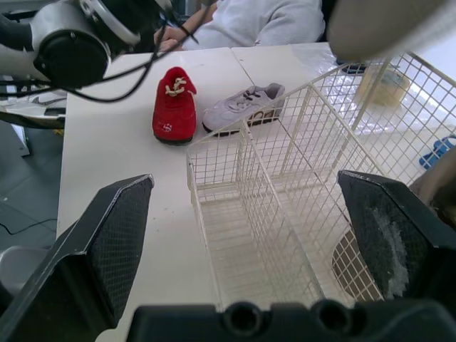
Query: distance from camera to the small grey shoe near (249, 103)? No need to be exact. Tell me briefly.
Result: Measured from the camera, the small grey shoe near (249, 103) is 48cm away.
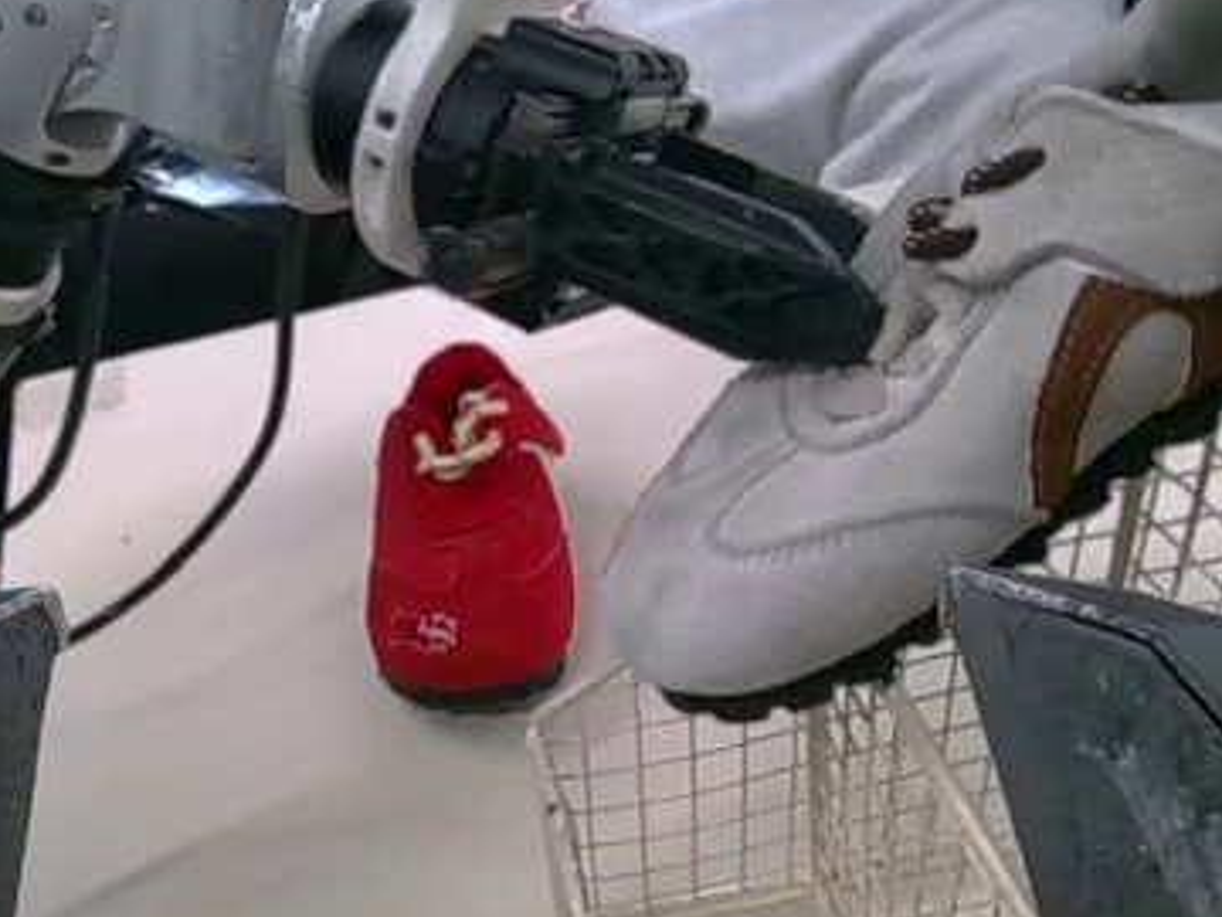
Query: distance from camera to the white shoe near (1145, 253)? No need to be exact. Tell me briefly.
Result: Measured from the camera, the white shoe near (1145, 253) is 19cm away.
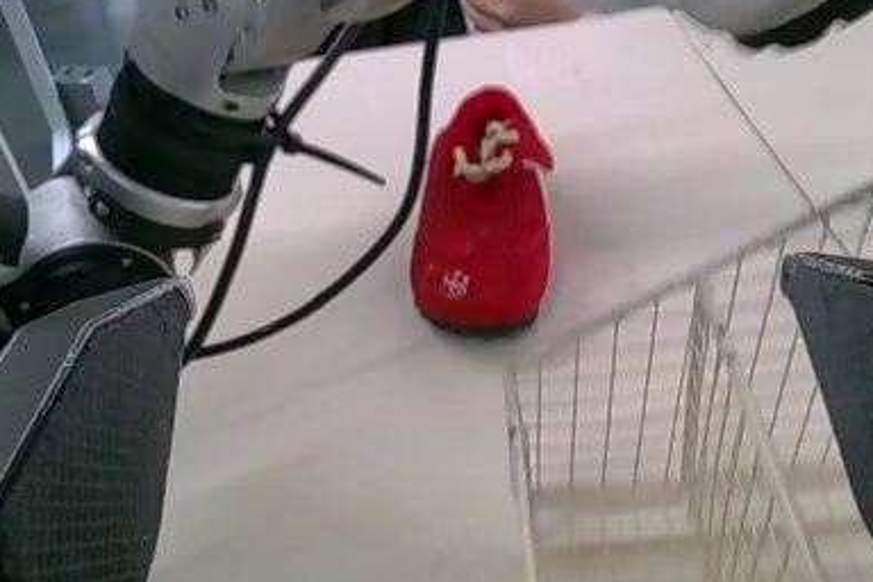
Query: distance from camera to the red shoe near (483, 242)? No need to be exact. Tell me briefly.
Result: Measured from the camera, the red shoe near (483, 242) is 45cm away.
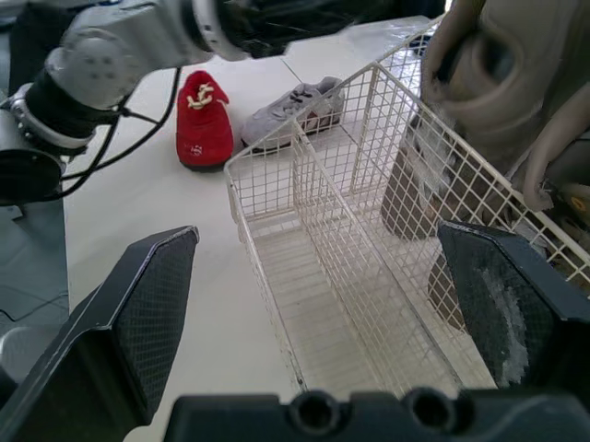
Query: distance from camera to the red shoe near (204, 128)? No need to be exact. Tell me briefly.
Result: Measured from the camera, the red shoe near (204, 128) is 46cm away.
